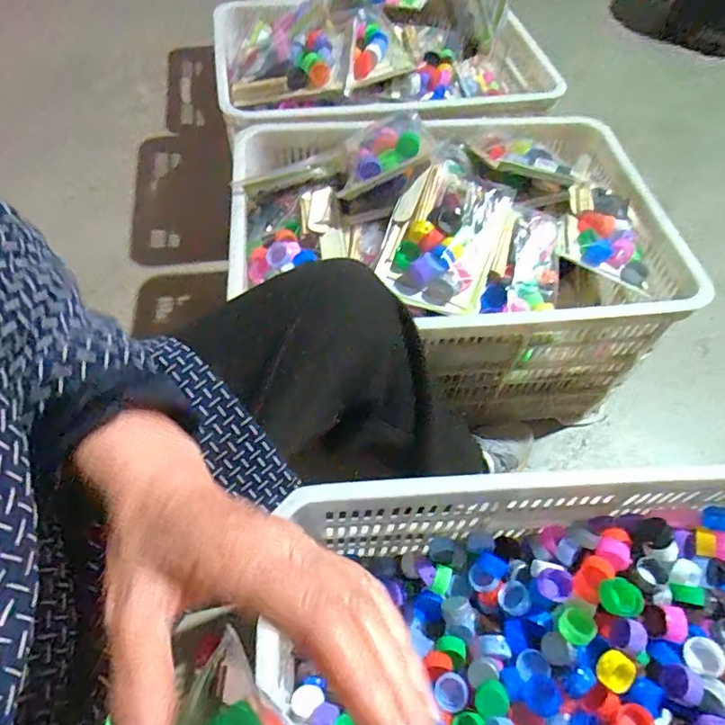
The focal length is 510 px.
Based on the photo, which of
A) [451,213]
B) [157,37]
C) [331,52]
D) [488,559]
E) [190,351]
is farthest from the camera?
[157,37]

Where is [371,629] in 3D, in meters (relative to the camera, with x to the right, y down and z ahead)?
(0.003, 0.098, 0.185)

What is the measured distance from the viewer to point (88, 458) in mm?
238

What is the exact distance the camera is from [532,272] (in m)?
0.650

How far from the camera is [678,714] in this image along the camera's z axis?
1.553 feet

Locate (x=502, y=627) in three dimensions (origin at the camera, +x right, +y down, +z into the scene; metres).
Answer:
(0.150, 0.284, 0.542)

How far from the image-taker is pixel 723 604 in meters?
0.527

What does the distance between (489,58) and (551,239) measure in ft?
1.558

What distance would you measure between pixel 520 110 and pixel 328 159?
1.210 feet

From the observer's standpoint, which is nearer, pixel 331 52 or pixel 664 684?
pixel 664 684

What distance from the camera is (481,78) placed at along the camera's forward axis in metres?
0.911

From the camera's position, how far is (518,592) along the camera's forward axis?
1.779 ft

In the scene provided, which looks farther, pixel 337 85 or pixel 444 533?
pixel 337 85

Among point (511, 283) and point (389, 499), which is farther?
point (511, 283)

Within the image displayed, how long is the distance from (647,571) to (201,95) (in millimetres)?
1376

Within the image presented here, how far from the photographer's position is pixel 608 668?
0.473 m

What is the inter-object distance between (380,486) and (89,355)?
28.9cm

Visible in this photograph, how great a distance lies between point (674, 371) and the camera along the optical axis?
36.95 inches

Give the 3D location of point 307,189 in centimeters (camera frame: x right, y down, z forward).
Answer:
(-7.5, -23.6, 69.0)

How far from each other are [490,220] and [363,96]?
0.383m

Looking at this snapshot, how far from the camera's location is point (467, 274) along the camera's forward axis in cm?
63.1

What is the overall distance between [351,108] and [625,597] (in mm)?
758

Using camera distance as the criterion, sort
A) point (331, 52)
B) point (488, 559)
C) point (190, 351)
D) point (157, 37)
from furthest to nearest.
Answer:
point (157, 37)
point (331, 52)
point (488, 559)
point (190, 351)
